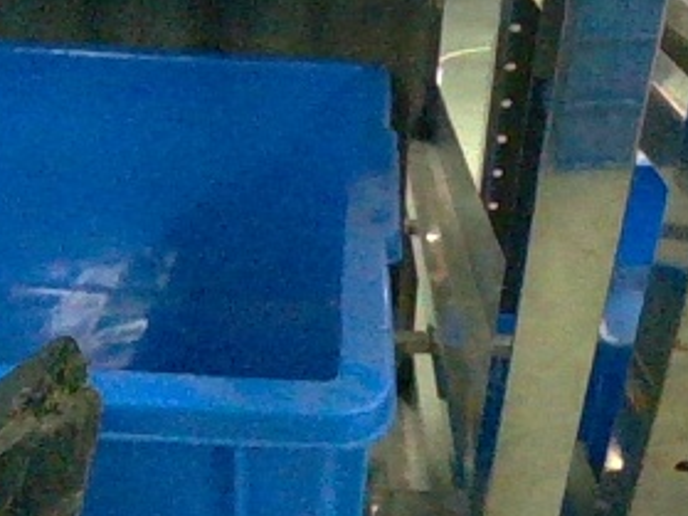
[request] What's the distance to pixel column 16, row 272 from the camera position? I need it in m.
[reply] 0.666
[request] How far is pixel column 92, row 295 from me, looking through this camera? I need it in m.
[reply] 0.659
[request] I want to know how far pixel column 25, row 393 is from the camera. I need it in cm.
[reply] 9.2
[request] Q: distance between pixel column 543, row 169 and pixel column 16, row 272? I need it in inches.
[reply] 16.6
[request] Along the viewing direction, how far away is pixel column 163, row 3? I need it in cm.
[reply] 59.5
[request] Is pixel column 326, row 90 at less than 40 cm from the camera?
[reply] no
